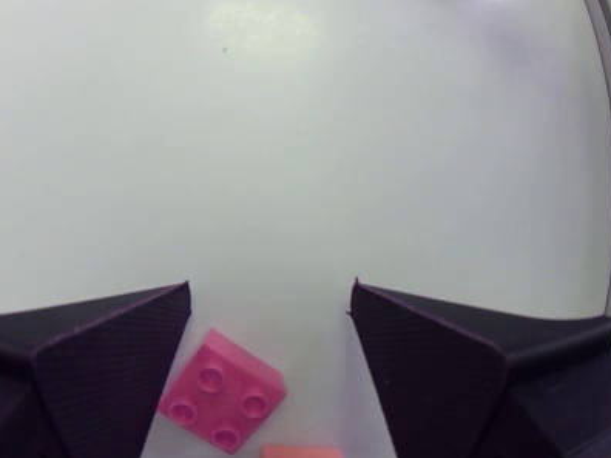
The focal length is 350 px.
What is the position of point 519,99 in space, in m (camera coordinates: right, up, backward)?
(0.109, 0.061, -0.144)

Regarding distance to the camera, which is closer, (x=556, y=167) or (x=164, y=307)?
(x=164, y=307)

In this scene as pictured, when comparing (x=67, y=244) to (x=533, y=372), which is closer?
(x=533, y=372)

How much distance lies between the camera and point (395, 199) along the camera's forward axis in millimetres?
130

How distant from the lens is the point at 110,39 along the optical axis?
0.112 metres

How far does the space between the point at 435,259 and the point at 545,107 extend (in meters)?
0.109

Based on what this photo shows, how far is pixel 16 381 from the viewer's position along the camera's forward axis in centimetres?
3.3

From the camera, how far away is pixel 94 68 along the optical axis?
0.111 metres

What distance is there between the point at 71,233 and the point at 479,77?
18.6 centimetres

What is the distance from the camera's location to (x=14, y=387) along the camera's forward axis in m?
0.032

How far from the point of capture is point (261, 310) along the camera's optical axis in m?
0.120

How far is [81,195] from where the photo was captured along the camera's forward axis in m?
0.110

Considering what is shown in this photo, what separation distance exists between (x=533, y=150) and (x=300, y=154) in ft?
0.385

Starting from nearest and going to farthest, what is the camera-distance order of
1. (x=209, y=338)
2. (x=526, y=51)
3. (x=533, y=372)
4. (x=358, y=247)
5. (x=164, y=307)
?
1. (x=533, y=372)
2. (x=164, y=307)
3. (x=209, y=338)
4. (x=358, y=247)
5. (x=526, y=51)

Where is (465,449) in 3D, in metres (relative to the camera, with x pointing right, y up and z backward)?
(0.027, -0.037, -0.046)

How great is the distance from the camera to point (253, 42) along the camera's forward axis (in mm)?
122

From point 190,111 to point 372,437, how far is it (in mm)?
148
